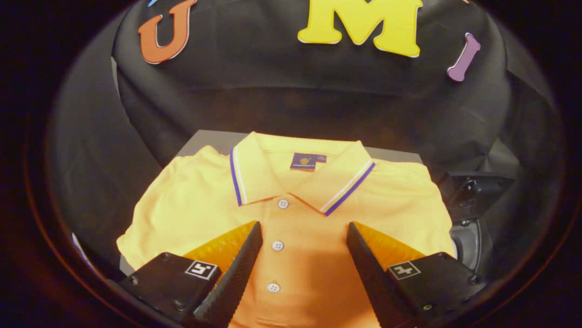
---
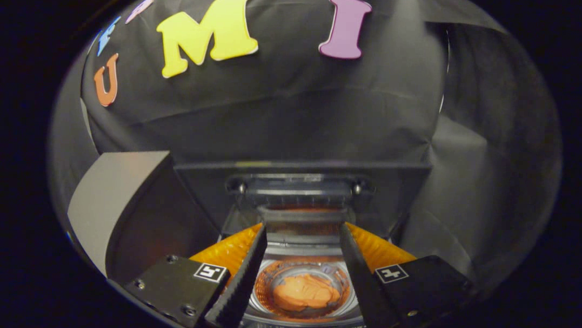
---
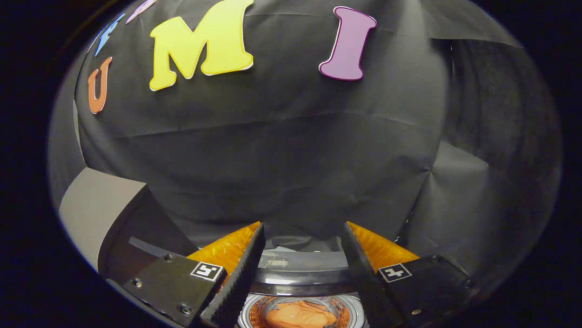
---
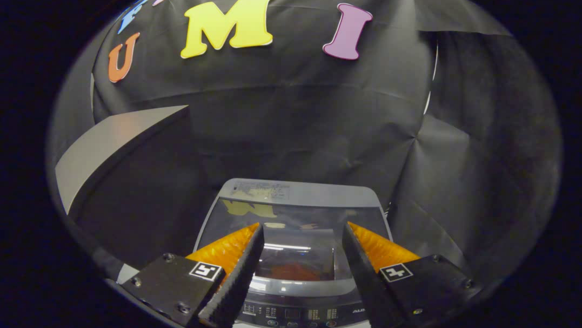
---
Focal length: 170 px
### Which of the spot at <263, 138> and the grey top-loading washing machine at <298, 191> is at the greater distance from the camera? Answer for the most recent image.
spot at <263, 138>

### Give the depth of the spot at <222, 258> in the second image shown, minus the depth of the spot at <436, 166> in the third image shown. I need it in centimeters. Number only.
-33.8

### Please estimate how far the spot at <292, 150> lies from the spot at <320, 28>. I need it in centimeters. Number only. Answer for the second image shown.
46.8

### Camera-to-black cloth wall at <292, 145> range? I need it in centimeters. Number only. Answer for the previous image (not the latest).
49.3

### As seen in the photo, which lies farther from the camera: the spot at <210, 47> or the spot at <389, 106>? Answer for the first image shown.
spot at <389, 106>

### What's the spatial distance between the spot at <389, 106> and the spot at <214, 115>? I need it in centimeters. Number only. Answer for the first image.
69.0

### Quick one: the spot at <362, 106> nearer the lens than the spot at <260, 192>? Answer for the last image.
no

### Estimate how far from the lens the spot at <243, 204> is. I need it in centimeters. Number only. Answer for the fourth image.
34.5

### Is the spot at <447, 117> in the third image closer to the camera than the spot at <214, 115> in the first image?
yes

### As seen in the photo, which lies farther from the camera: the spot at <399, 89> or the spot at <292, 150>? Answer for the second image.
spot at <292, 150>

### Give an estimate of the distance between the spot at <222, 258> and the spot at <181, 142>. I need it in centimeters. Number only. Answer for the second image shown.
63.7

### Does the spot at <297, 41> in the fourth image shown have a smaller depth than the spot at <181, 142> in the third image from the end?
yes

